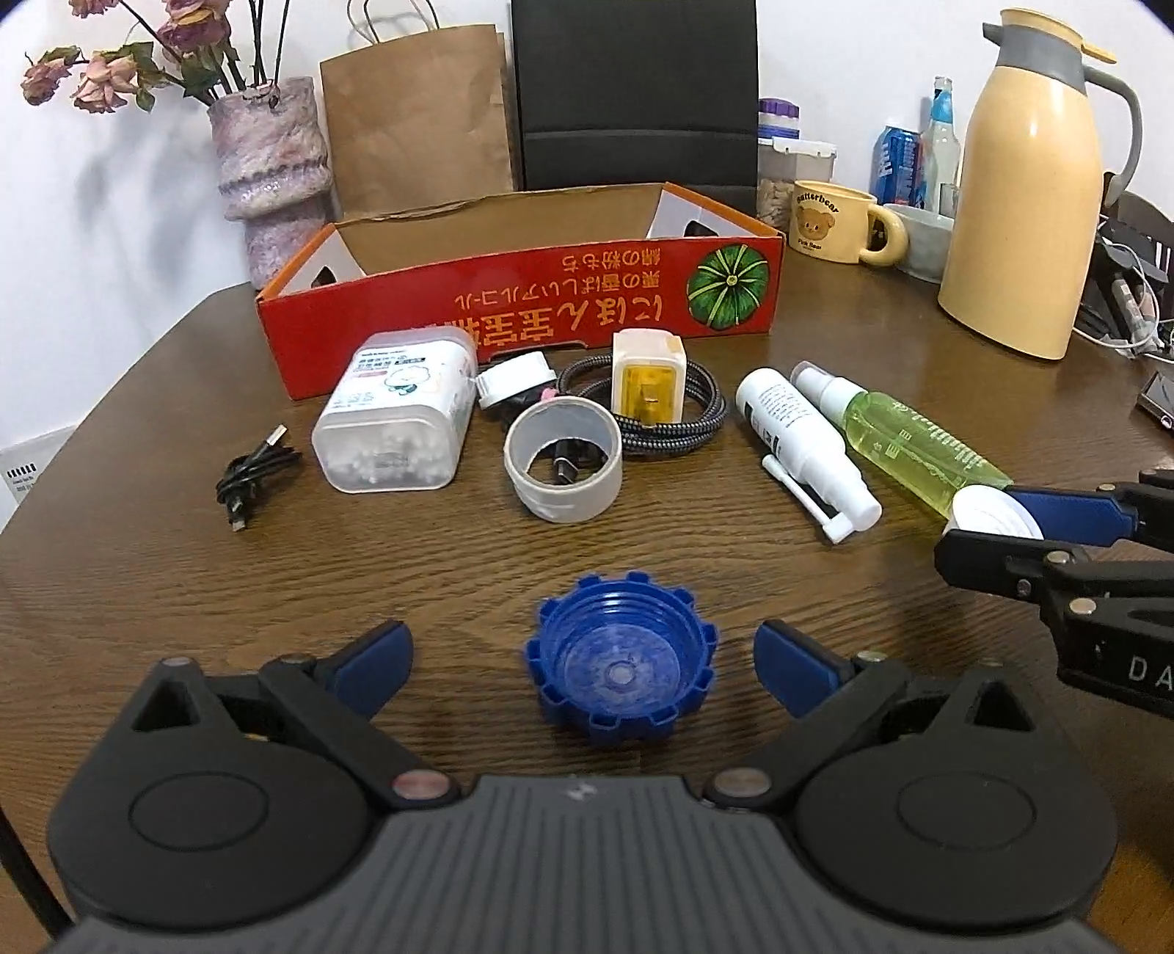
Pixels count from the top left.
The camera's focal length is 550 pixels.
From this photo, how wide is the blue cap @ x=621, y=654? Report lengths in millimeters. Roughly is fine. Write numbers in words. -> fifty-four millimetres
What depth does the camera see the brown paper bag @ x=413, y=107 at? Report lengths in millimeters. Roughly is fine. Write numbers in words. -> four hundred seventy-nine millimetres
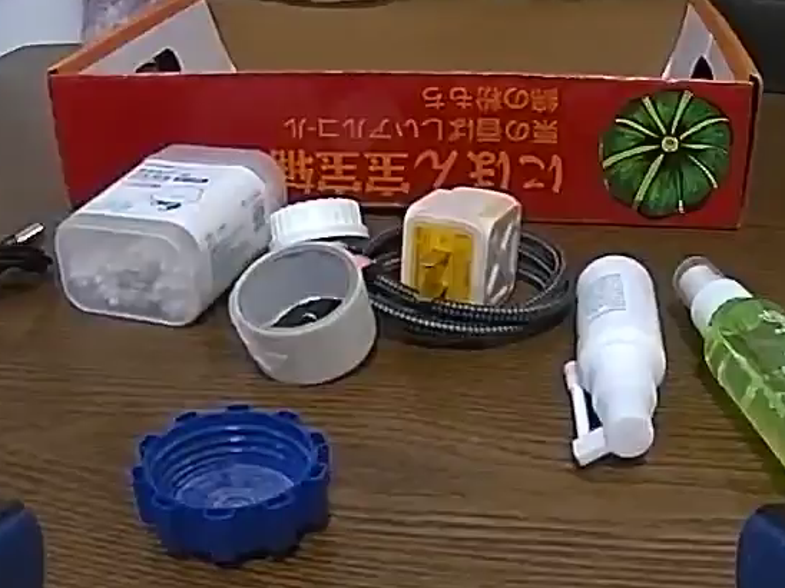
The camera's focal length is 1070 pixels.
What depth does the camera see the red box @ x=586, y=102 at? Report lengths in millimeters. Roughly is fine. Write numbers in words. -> four hundred sixty-six millimetres
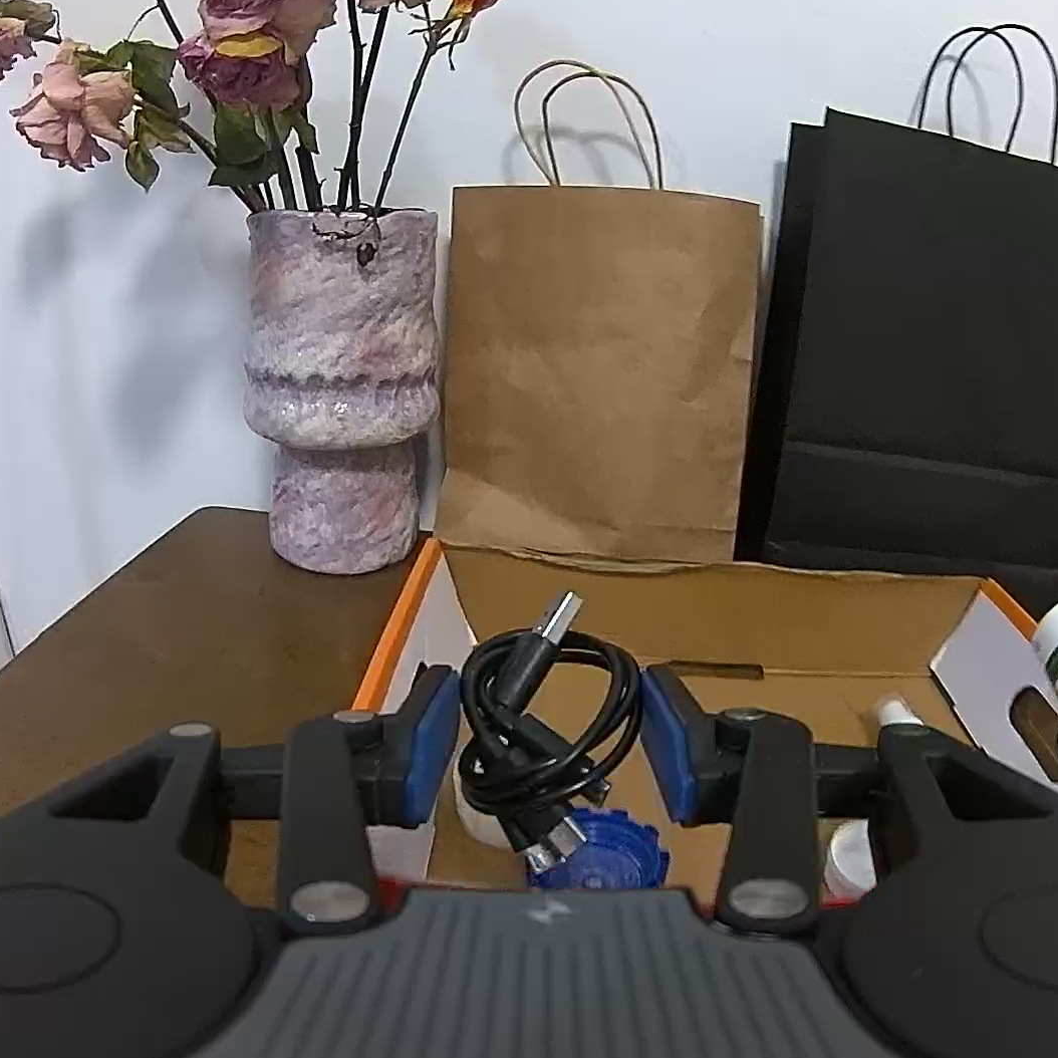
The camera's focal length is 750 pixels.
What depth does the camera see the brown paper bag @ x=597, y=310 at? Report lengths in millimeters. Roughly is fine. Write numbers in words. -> four hundred eighty millimetres
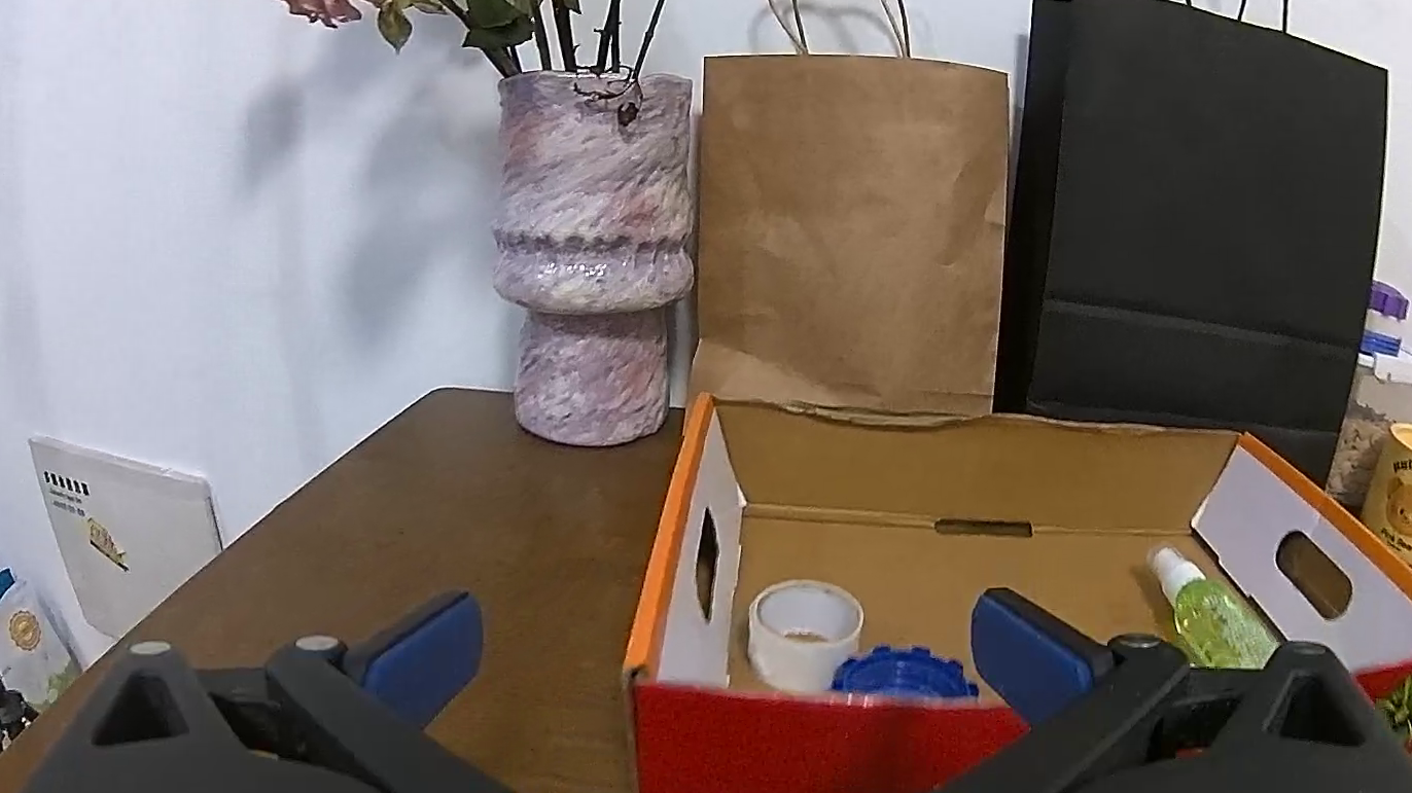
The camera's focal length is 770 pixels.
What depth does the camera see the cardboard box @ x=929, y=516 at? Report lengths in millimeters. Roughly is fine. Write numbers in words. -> four hundred thirty-three millimetres
